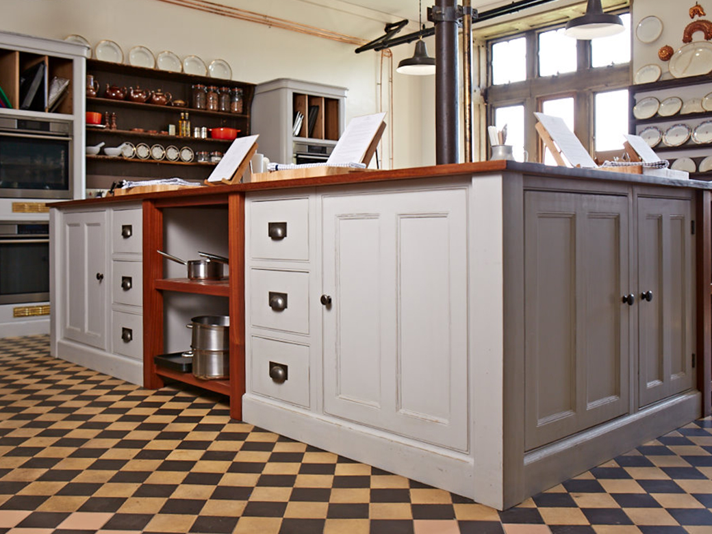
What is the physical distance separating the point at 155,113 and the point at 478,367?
19.8 feet

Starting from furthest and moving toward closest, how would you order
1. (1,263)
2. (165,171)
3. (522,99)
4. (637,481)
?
1. (522,99)
2. (165,171)
3. (1,263)
4. (637,481)

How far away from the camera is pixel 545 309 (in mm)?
2095

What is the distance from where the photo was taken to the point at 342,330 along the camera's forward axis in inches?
95.5

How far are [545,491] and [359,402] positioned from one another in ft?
2.20

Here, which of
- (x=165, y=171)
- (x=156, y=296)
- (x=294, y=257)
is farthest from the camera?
(x=165, y=171)

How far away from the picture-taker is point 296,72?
27.8 feet

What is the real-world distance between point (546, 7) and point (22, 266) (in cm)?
673

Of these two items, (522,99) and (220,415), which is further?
(522,99)

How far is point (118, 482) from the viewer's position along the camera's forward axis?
2147 millimetres

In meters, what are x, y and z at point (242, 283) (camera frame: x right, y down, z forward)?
(-0.48, 0.07, 2.85)

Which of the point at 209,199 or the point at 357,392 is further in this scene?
the point at 209,199

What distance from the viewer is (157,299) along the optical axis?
3468 millimetres

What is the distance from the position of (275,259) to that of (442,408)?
3.18 ft

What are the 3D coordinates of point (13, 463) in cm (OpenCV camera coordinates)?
(-118, 68, 235)

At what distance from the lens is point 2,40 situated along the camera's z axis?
5.38m

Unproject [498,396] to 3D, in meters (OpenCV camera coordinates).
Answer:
(0.40, 0.36, 1.91)

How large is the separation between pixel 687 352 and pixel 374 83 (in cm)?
716

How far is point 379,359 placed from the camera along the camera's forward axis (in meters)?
2.29

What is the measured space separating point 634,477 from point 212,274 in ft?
6.94

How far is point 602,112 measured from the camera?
341 inches

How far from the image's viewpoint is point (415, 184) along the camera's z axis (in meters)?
2.14

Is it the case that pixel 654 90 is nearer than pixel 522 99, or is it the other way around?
pixel 654 90
